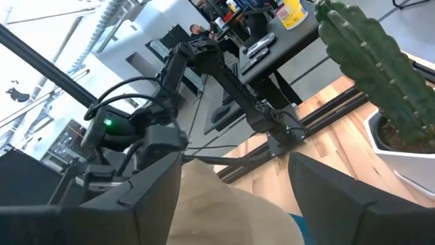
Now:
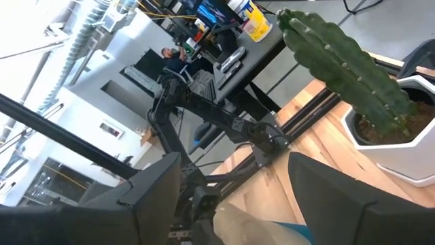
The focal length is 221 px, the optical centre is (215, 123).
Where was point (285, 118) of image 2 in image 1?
[305, 111]
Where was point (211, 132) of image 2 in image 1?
[229, 115]
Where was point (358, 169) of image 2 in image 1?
[372, 172]
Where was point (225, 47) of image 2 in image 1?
[255, 32]
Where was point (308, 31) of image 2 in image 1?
[346, 26]
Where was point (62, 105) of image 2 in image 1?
[88, 71]
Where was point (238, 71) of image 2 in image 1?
[264, 58]
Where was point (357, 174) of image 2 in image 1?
[371, 177]
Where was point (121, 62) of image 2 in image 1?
[148, 35]
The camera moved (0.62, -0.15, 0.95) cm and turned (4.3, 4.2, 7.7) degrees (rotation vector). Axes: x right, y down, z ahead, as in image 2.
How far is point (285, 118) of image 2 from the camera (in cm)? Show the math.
In image 1: (305, 111)
Lens distortion: small
With the camera's turn undone = (305, 111) rotated by (-4.3, -4.2, -7.7) degrees = (285, 117)
Disparity in y = 117 − 118 = -1 px, too small to triangulate
Depth ≈ 78.2 cm
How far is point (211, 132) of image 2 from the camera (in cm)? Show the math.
In image 1: (229, 115)
Lens distortion: small
With the camera's turn undone = (229, 115) rotated by (-4.3, -4.2, -7.7) degrees = (213, 131)
Disparity in x = 213 − 211 = 2 px, too small to triangulate
Depth ≈ 109.6 cm
